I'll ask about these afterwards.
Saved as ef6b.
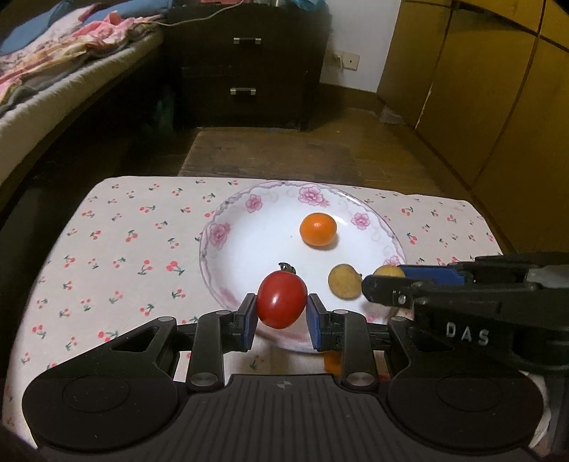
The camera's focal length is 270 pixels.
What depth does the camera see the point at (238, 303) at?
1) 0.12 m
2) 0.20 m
2)
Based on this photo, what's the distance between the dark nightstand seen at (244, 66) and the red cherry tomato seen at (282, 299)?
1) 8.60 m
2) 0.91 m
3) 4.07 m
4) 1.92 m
2)
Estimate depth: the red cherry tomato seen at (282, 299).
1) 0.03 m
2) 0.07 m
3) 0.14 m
3)
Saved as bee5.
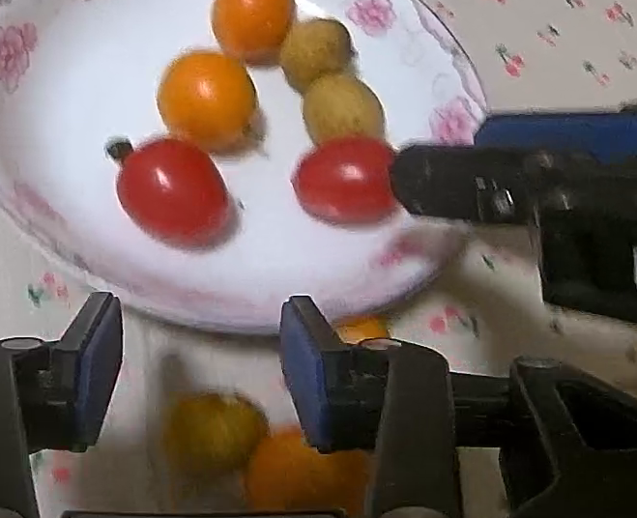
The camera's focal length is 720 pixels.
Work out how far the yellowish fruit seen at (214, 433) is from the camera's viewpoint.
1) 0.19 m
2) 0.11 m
1)
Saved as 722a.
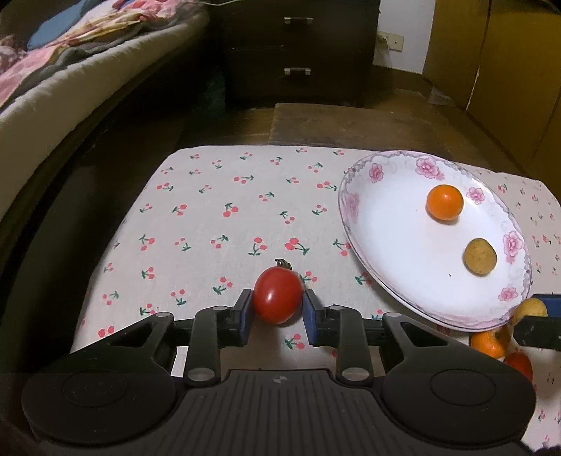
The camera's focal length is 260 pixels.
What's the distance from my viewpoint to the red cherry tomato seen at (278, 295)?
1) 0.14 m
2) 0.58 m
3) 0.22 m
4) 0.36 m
1)
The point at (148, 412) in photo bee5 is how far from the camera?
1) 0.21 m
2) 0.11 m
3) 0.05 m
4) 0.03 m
1)
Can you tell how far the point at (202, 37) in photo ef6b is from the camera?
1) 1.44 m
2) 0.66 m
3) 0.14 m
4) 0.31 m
2)
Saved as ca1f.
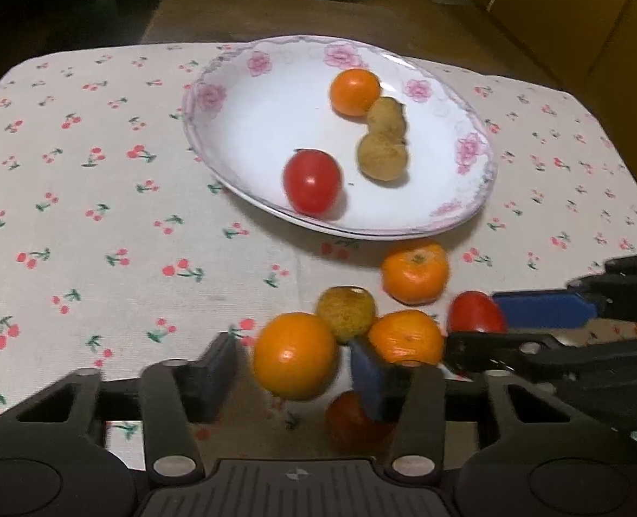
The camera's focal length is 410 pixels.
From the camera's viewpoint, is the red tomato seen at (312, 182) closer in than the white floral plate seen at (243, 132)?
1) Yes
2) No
1)
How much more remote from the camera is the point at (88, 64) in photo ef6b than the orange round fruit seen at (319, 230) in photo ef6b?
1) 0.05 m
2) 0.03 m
1)
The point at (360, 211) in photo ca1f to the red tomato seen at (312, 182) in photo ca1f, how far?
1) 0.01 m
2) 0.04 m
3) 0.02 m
2)
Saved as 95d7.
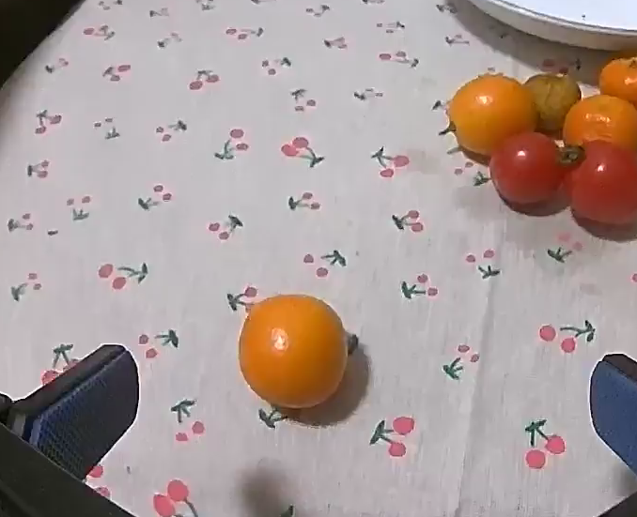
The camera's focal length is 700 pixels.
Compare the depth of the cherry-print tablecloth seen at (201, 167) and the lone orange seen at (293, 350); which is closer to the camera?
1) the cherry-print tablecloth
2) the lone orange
2)
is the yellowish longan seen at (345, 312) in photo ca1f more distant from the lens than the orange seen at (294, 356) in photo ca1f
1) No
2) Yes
2)
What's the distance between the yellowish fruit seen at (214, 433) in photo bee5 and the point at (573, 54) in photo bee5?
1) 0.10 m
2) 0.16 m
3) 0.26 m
3)
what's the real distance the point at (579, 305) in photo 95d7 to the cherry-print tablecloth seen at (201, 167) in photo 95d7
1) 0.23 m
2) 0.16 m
2)
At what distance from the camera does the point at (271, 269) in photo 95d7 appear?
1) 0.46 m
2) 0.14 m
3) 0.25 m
3)
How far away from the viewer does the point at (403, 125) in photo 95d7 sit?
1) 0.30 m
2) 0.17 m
1)
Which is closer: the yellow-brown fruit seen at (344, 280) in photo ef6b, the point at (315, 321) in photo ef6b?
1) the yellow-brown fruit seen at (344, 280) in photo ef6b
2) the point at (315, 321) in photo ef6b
2)
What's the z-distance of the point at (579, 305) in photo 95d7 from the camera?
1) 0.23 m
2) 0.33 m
1)
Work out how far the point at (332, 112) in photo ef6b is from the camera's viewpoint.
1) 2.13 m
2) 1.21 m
2)
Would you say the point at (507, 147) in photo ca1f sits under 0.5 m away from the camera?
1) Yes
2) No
1)
